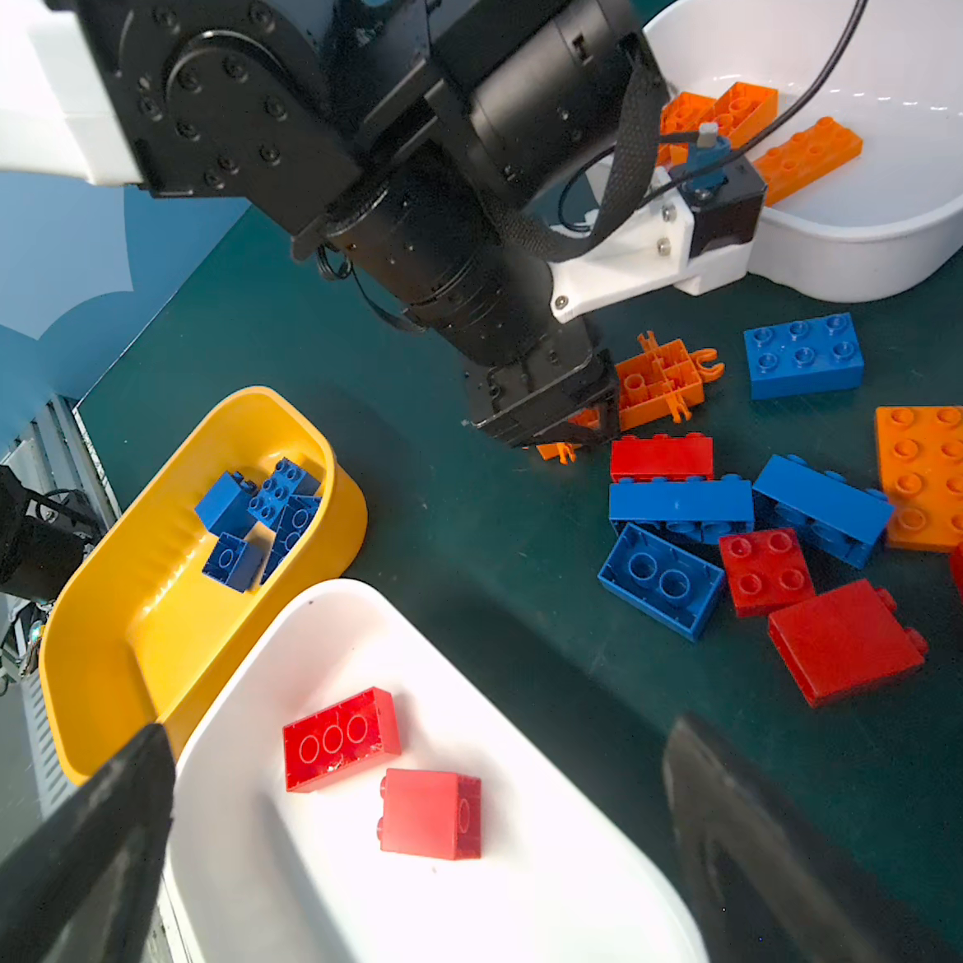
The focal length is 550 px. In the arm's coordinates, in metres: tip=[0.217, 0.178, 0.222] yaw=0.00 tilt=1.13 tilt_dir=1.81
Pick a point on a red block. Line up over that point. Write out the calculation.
Red block: pixel (844, 645)
Where the gripper would land: (582, 794)
Gap right in the picture ≈ 0.103 m
Gap up in the picture ≈ 0.045 m
Picture right, in the arm's axes = (cos(yaw), sin(yaw)) = (cos(0.00), sin(0.00)) = (1.000, 0.000)
Picture up, in the arm's axes = (-sin(yaw), cos(yaw)) = (0.000, 1.000)
Move = gap right × picture right + gap up × picture up = 0.103 × (1.000, 0.000) + 0.045 × (0.000, 1.000) = (0.103, 0.045) m
Goal = tip + move = (0.217, 0.178) + (0.103, 0.045) = (0.320, 0.223) m
Distance to move = √(0.103² + 0.045²) = 0.112 m
Lined up before the move (within 0.02 m)? 0.112 ≥ 0.02, so no
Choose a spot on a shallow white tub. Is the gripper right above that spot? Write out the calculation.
Shallow white tub: pixel (285, 886)
Where the gripper would land: (582, 794)
Gap right in the picture ≈ -0.177 m
Gap up in the picture ≈ -0.031 m
Picture right, in the arm's axes = (cos(yaw), sin(yaw)) = (cos(0.00), sin(0.00)) = (1.000, 0.000)
Picture up, in the arm's axes = (-sin(yaw), cos(yaw)) = (0.000, 1.000)
Move = gap right × picture right + gap up × picture up = -0.177 × (1.000, 0.000) + (-0.031) × (0.000, 1.000) = (-0.177, -0.031) m
Goal = tip + move = (0.217, 0.178) + (-0.177, -0.031) = (0.040, 0.147) m
Distance to move = √((-0.177)² + (-0.031)²) = 0.180 m
Lined up (within 0.02 m)? 0.180 ≥ 0.02, so no
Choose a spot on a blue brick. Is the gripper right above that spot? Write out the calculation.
Blue brick: pixel (807, 357)
Where the gripper would land: (582, 794)
Gap right in the picture ≈ 0.139 m
Gap up in the picture ≈ 0.177 m
Picture right, in the arm's axes = (cos(yaw), sin(yaw)) = (cos(0.00), sin(0.00)) = (1.000, 0.000)
Picture up, in the arm's axes = (-sin(yaw), cos(yaw)) = (0.000, 1.000)
Move = gap right × picture right + gap up × picture up = 0.139 × (1.000, 0.000) + 0.177 × (0.000, 1.000) = (0.139, 0.177) m
Goal = tip + move = (0.217, 0.178) + (0.139, 0.177) = (0.356, 0.355) m
Distance to move = √(0.139² + 0.177²) = 0.225 m
Lined up (within 0.02 m)? 0.225 ≥ 0.02, so no
